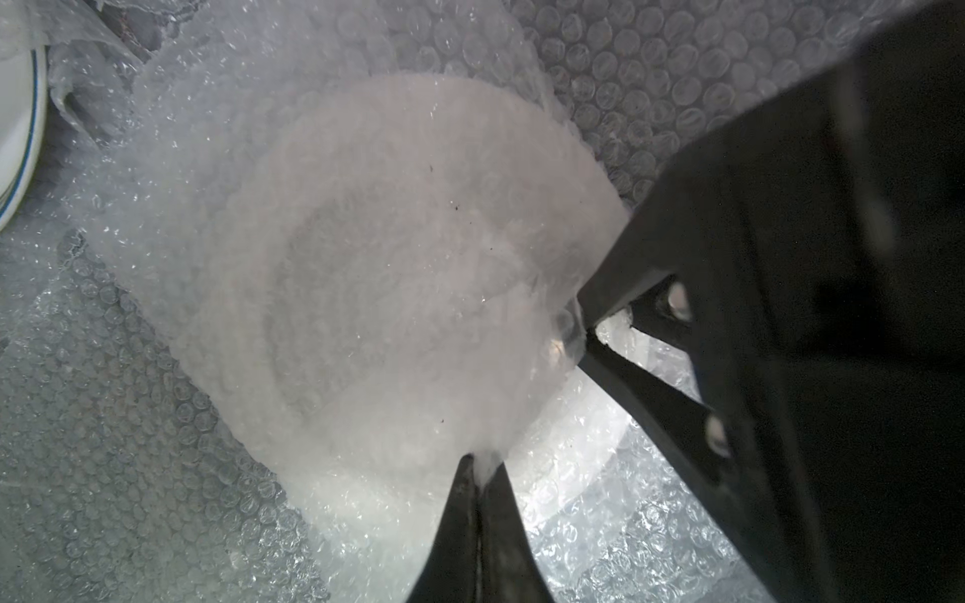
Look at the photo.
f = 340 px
The side of the gripper that the bubble wrap sheet located at (146, 511) is on is the left.
To bring the jaws onto the bubble wrap sheet located at (146, 511) vertically in the wrist view, the gripper should travel 4 inches down.
The axial distance from the jaws to the bubble wrap sheet located at (146, 511) is 2 inches.
